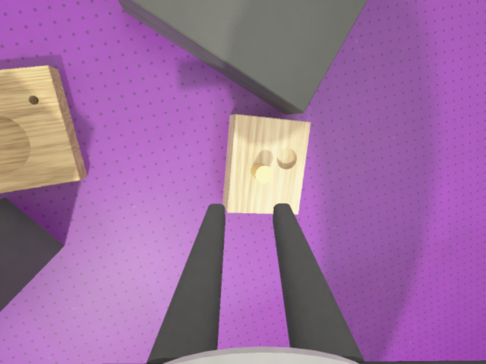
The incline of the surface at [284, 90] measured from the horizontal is 0 deg.
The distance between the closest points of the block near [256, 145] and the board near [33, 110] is 9.8 cm.
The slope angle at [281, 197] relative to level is 0 deg.
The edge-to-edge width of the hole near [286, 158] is 1.5 cm.
